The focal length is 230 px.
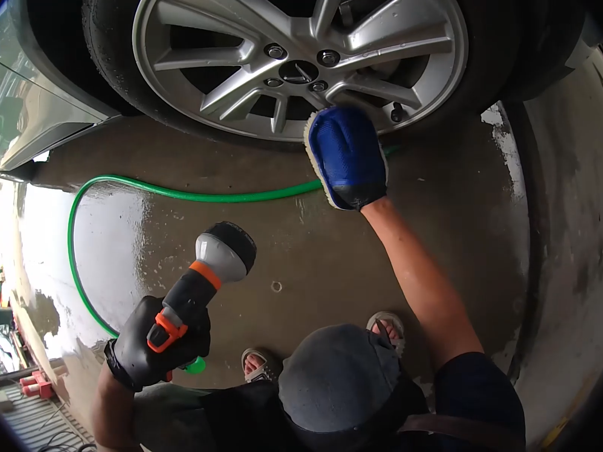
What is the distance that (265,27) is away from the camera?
0.184 metres

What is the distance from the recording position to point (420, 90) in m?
0.294

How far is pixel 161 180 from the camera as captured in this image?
0.640 meters

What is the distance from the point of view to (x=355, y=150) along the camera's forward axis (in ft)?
1.223

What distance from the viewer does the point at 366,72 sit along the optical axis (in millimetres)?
294

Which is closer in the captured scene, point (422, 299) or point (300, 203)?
point (422, 299)

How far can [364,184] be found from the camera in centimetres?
39.6

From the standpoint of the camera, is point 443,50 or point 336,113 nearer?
point 443,50

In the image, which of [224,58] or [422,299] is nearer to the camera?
[224,58]

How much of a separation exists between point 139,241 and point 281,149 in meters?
0.554

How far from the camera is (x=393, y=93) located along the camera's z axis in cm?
31.2

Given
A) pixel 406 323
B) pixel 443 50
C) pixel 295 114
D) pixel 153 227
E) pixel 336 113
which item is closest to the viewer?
pixel 443 50

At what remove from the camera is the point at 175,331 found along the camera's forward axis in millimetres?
158

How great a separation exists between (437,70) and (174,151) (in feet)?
2.333

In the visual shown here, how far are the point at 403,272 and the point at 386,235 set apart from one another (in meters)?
0.076

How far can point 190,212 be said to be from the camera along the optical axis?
2.021 ft

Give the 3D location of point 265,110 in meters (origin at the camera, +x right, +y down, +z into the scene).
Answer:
(-0.073, -0.233, 0.424)

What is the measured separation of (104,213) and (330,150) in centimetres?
87.6

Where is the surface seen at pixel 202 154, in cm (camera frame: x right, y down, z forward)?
(-28.7, -20.5, 61.0)

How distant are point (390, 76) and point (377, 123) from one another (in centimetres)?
10.2

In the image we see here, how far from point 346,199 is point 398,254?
14.0 centimetres

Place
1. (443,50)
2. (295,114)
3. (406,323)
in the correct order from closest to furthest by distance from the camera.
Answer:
1. (443,50)
2. (295,114)
3. (406,323)

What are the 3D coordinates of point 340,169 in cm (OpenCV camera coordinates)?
(6.9, -9.9, 40.0)
